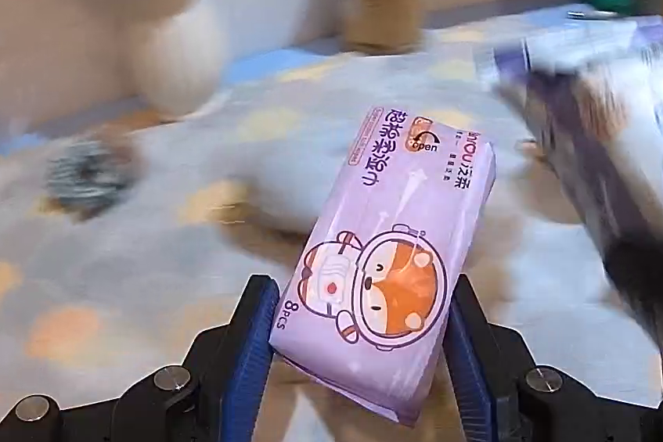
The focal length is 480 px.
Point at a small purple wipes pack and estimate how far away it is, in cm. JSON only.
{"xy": [388, 260], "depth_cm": 10.4}
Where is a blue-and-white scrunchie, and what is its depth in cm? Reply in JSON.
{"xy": [87, 174], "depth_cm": 31.3}
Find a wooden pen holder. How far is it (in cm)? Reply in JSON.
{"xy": [384, 1], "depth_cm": 45.7}
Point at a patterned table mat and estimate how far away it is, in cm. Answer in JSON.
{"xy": [63, 291], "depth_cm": 26.6}
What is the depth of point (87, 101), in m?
0.443
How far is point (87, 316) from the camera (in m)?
0.253
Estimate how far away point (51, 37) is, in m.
0.388
